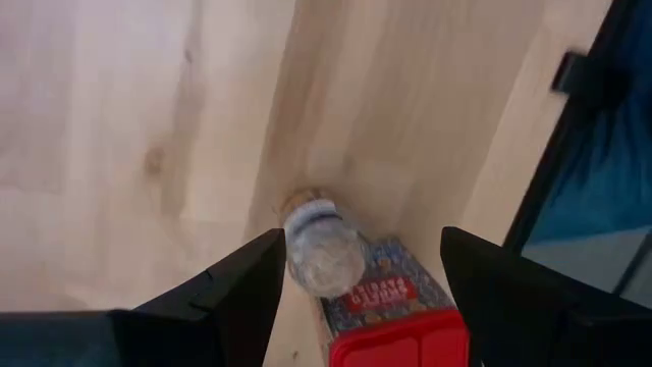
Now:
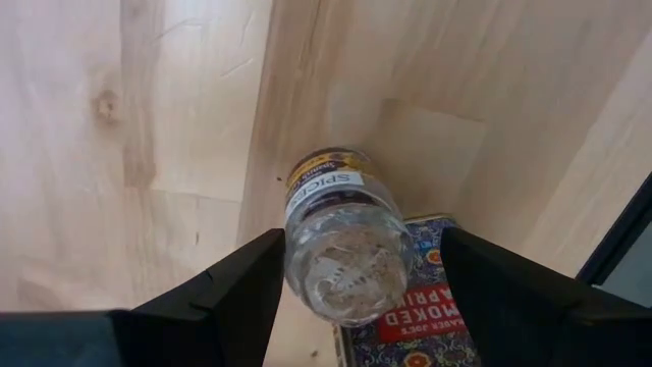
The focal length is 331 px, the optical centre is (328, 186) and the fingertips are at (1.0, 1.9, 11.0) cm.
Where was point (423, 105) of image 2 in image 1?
[370, 157]
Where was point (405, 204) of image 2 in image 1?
[362, 228]
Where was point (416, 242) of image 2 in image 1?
[371, 253]
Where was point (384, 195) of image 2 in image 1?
[348, 219]
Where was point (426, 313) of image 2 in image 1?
[378, 294]
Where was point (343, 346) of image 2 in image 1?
[324, 314]
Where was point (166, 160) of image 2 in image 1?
[193, 197]
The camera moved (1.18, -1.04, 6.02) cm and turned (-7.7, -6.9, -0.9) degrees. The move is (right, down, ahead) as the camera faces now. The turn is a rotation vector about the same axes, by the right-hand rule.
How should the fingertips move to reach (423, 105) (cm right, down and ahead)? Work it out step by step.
Same point in image 1: (370, 157)
Lens distortion: small
With the camera's turn undone = (370, 157) rotated by (7.7, 6.9, 0.9) degrees = (414, 111)
Parallax in x = 414 - 423 = -9 px, too small to triangulate
Estimated depth ≈ 13.1 cm
Right of the camera = (x - centre x) × depth / focal length = (423 - 328) × 13.1 / 331 = 3.8 cm
Down from the camera = (y - centre y) × depth / focal length = (105 - 186) × 13.1 / 331 = -3.2 cm
Offset = (right, down, depth) - fingertips = (3.8, -3.2, 13.1) - (1.0, 1.9, 11.0) = (2.8, -5.1, 2.1) cm
Would closing now pinch that exact spot? no
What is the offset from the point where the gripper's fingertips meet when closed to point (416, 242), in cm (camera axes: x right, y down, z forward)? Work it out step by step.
Same point in image 1: (371, 253)
Lens distortion: small
With the camera's turn undone = (371, 253) rotated by (7.7, 6.9, 0.9) degrees = (411, 210)
Parallax in y = 210 - 242 = -32 px
Pixels from centre = 210 - 186 = 24 px
Depth = (focal length × move down - pixels from centre × move ahead) / parallax = (331 × (-1.04) - 24 × 6.02) / (-32) = (-344.24 - 144.48) / (-32) = -488.72 / (-32) = 15.3 cm
Right of the camera = (x - centre x) × depth / focal length = (416 - 328) × 15.3 / 331 = 4.1 cm
Down from the camera = (y - centre y) × depth / focal length = (242 - 186) × 15.3 / 331 = 2.6 cm
Offset = (right, down, depth) - fingertips = (4.1, 2.6, 15.3) - (1.0, 1.9, 11.0) = (3.1, 0.7, 4.3) cm
Would closing now pinch that exact spot? no
